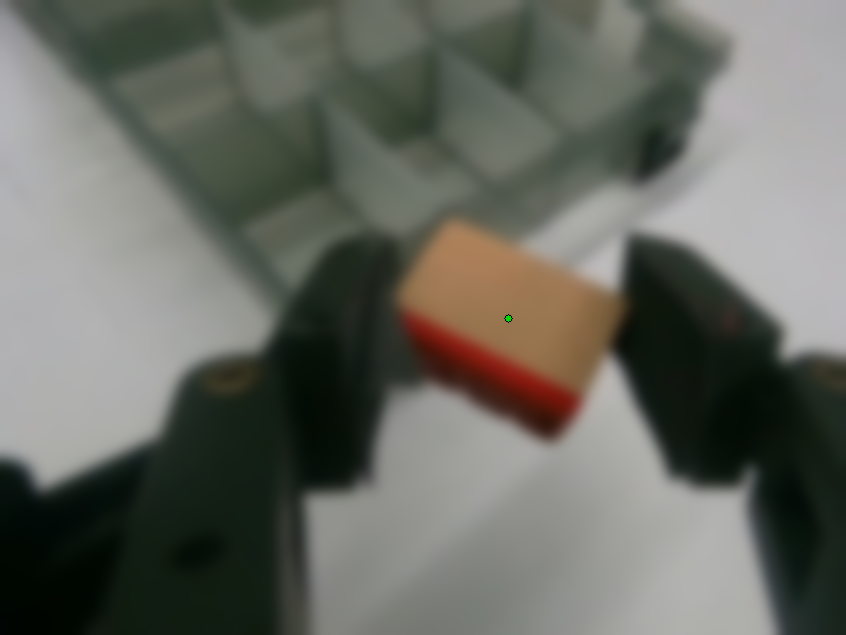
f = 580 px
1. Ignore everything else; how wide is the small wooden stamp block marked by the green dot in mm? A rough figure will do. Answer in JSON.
{"answer_mm": 38}
